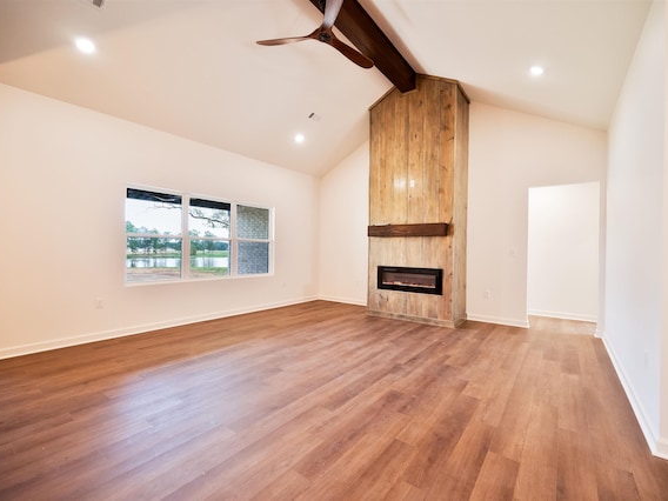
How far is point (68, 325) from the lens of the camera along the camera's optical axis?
3.61 m

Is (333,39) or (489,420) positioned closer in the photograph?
(489,420)

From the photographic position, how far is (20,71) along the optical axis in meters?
3.12

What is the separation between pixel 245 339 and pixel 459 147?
4.15m

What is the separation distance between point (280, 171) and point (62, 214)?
3.49 metres

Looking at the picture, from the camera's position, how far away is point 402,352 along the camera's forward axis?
3421mm

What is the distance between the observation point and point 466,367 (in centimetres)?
297

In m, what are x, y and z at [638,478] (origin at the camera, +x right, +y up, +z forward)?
(1.58, -1.18, 1.51)

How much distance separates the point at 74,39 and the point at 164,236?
240 cm

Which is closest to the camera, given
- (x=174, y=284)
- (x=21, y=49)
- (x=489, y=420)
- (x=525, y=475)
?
(x=525, y=475)

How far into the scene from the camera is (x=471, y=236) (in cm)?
497

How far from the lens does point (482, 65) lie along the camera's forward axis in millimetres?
3596

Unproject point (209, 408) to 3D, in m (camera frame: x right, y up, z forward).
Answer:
(-0.90, -1.16, 2.24)

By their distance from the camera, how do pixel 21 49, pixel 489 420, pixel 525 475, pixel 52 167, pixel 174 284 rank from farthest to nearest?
pixel 174 284
pixel 52 167
pixel 21 49
pixel 489 420
pixel 525 475

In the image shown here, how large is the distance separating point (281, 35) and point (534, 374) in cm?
454

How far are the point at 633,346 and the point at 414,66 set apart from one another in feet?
13.9

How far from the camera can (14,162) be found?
3287 mm

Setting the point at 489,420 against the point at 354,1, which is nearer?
the point at 489,420

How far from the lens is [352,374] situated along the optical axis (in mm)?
2808

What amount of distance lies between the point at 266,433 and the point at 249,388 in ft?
2.22

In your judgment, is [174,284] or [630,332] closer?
[630,332]

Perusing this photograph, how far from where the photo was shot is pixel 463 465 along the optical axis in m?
1.62

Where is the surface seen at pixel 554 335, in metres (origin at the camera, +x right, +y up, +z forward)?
(3.07, -1.19, 4.10)
